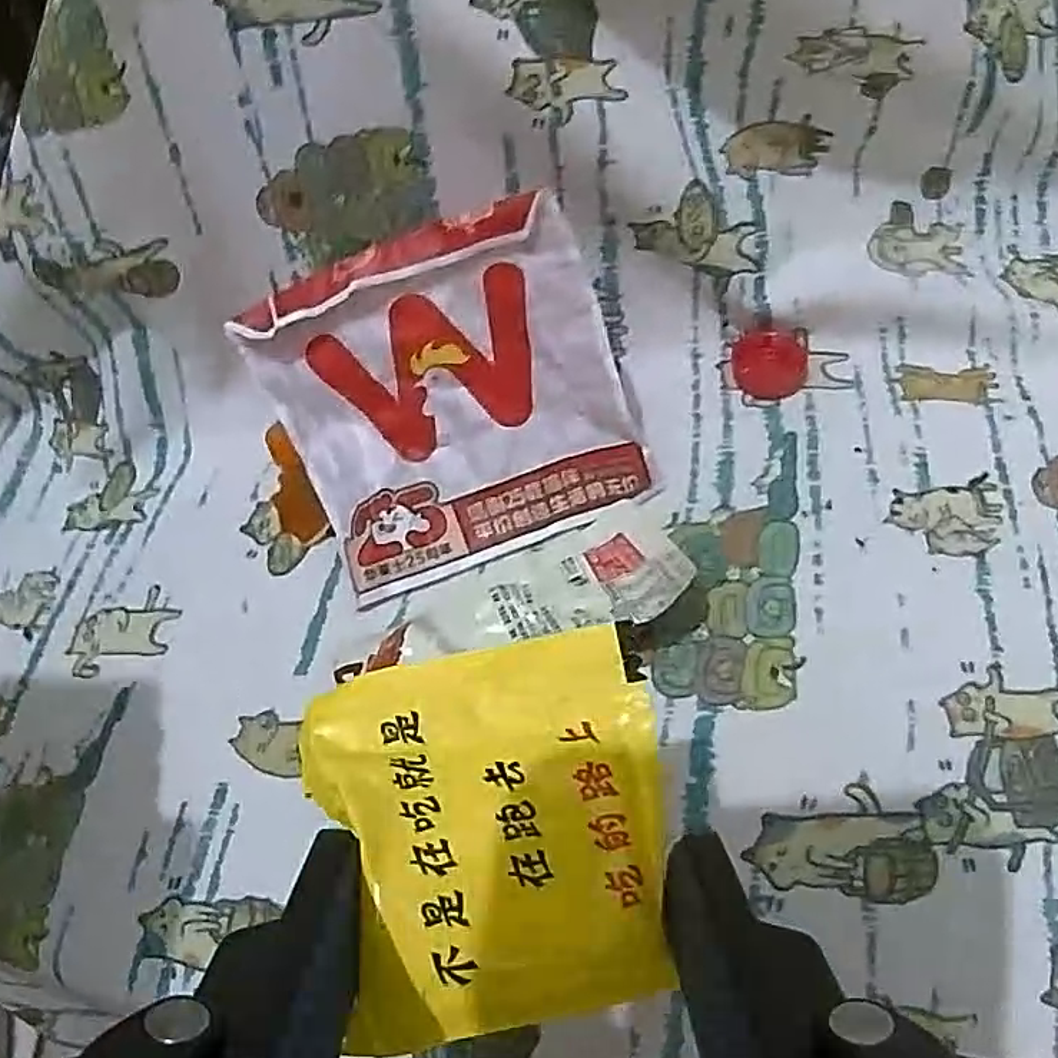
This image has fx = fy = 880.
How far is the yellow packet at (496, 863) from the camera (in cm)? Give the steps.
Actual size: about 5.7 cm
Edge pixels: (463, 652), (523, 1026)
Size in the image = sqrt((523 - 463)^2 + (1026 - 652)^2) = 379 px
Depth = focal length * actual size / size in the image = 880 * 5.7 / 379 = 13.2 cm
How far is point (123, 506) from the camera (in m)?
0.358
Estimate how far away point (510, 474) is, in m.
0.294
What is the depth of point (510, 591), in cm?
28.2
